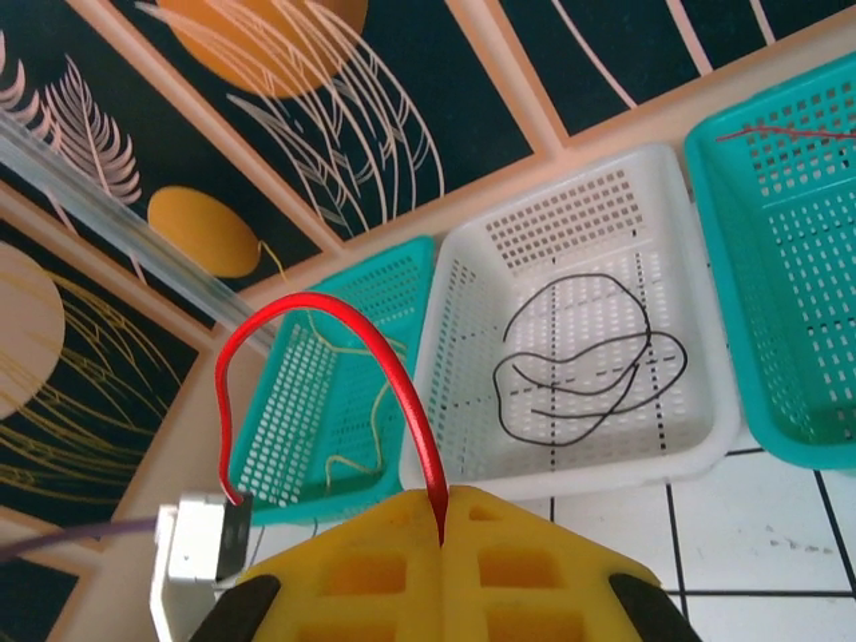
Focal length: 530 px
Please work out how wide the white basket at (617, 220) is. 0.265 meters.
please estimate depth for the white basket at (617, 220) 0.573 meters.
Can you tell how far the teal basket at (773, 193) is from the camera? 0.504 meters.
